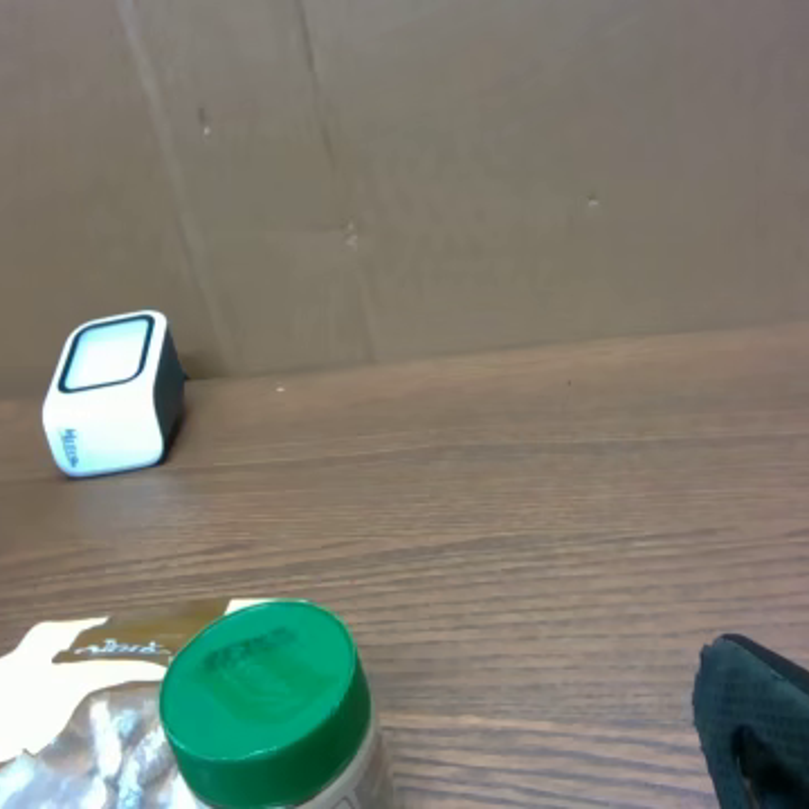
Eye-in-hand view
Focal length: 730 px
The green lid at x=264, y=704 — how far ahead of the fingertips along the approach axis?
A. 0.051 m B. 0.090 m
B.
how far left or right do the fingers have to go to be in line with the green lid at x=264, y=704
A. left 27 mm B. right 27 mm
A.
